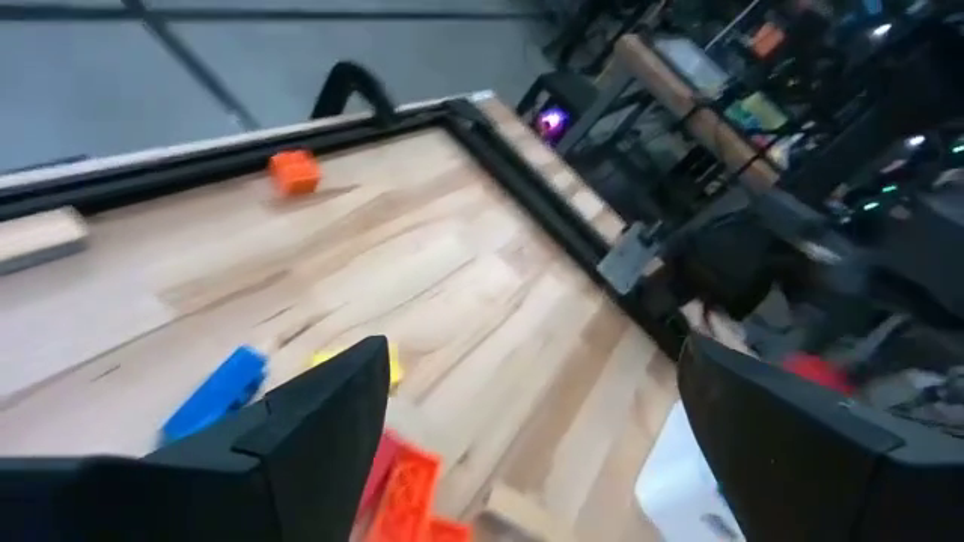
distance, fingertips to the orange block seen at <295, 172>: 15.1 in
